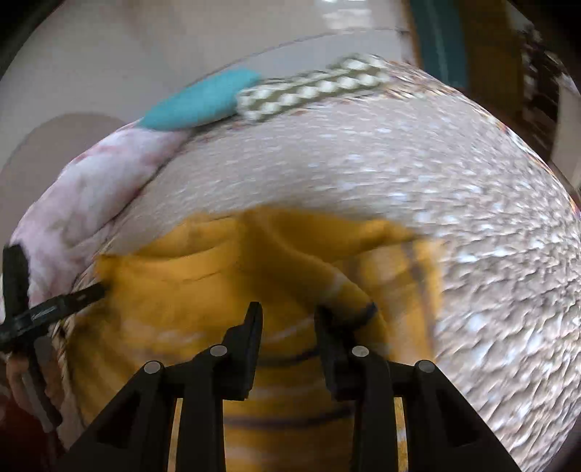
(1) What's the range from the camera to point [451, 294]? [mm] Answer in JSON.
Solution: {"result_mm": 137}
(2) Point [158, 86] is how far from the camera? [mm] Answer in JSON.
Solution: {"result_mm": 1457}
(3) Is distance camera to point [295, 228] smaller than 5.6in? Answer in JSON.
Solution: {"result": false}
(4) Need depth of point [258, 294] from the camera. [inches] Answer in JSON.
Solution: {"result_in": 7.1}
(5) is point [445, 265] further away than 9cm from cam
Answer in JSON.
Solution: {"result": true}
